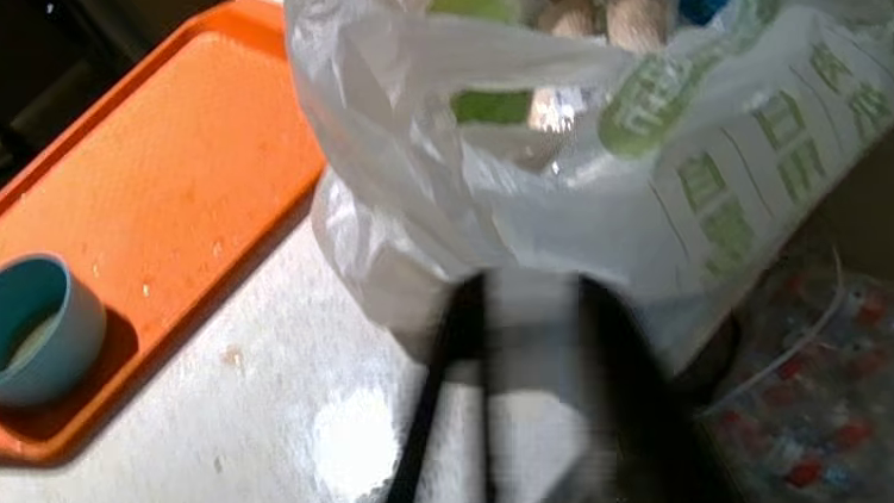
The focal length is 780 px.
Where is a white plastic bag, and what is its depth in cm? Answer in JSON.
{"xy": [694, 169], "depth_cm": 36.2}
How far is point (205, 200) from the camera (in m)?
0.670
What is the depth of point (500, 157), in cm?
38.7
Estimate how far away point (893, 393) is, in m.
1.241
